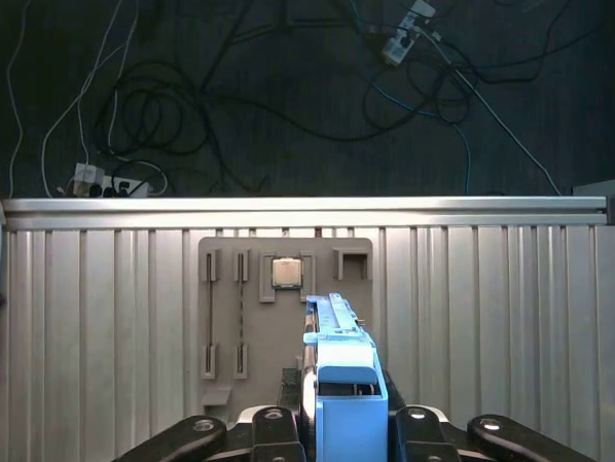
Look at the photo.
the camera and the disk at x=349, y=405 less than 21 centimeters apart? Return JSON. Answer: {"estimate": true}
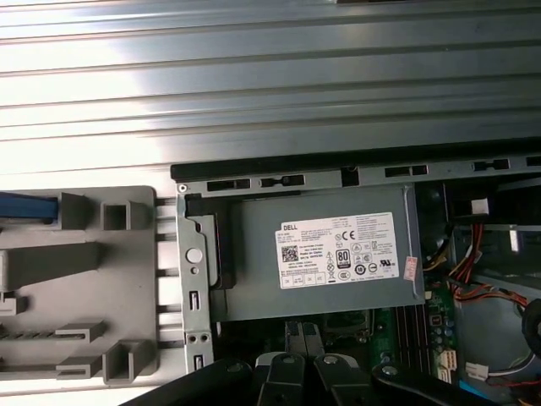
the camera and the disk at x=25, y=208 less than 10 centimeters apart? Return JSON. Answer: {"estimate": false}
